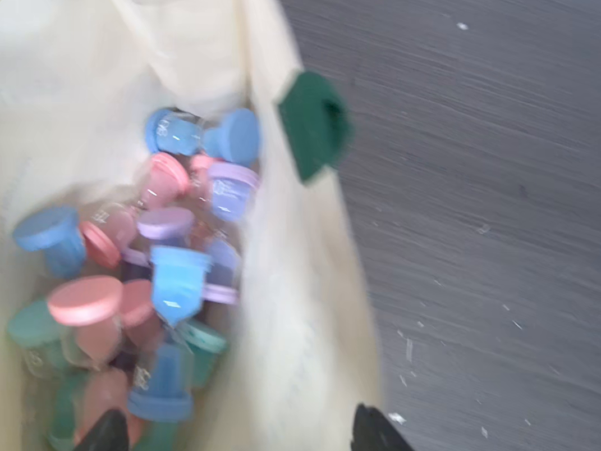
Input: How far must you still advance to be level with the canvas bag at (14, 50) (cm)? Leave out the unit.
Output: 14.8
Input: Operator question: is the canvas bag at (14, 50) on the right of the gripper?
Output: nope
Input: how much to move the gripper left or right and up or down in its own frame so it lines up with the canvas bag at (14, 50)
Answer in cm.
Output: left by 12.7 / up by 6.8
